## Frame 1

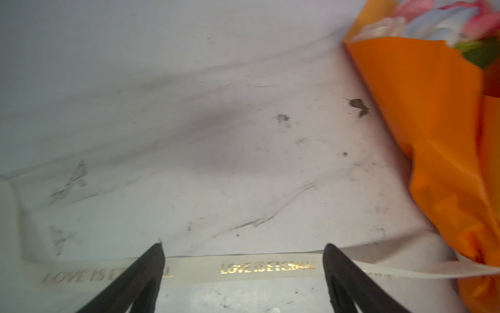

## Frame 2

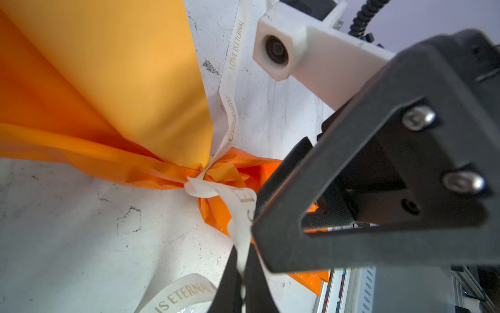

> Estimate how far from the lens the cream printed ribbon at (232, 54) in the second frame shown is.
29.7 cm
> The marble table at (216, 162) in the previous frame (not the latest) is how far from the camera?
21.4 cm
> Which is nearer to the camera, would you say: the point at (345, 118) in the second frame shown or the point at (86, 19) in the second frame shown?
the point at (345, 118) in the second frame shown
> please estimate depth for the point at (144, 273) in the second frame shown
16.6 cm
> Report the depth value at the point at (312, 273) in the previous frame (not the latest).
21.5 cm
